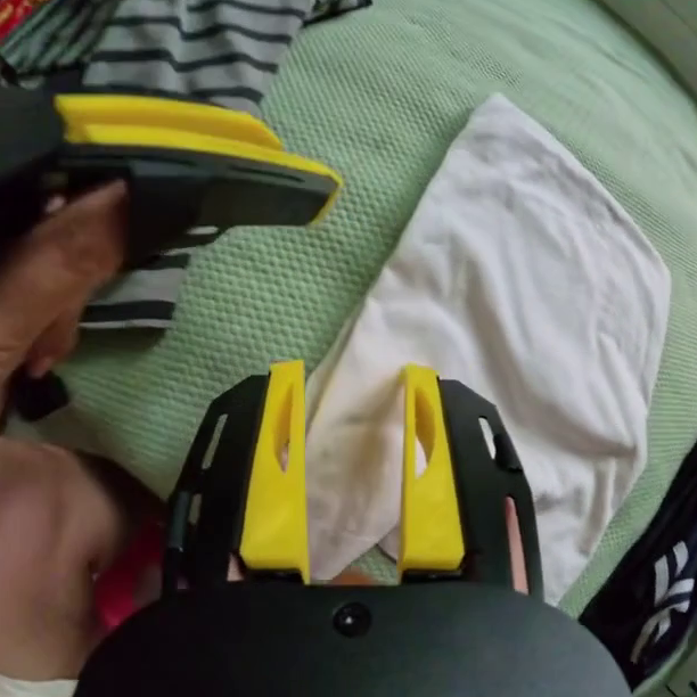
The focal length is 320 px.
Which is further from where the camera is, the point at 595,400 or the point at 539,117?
the point at 539,117

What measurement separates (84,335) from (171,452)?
0.129m

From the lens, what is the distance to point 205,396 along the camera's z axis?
222 millimetres

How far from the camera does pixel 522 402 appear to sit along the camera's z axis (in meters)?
0.241

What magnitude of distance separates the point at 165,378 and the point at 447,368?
0.215 m

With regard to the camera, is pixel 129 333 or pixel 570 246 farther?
pixel 570 246

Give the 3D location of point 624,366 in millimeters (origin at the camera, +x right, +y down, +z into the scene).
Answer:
(284, 12, 252)

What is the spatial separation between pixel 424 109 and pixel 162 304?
29.9cm

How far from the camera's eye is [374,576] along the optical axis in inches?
7.97

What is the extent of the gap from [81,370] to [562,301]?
17.11 inches

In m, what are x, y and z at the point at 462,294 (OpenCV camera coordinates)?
(0.091, -0.044, 0.243)

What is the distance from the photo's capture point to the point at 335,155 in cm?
25.3

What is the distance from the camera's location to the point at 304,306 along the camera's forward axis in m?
0.237

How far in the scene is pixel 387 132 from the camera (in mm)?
262

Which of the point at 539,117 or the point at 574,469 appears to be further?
the point at 539,117

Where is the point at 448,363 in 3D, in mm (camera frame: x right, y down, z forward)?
(75, 11, 232)

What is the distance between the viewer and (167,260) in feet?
0.714

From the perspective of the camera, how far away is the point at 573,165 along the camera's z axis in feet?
0.887

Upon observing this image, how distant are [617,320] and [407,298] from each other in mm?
235

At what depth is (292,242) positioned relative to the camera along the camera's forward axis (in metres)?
0.243

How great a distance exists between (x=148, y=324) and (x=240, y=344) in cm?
7.1
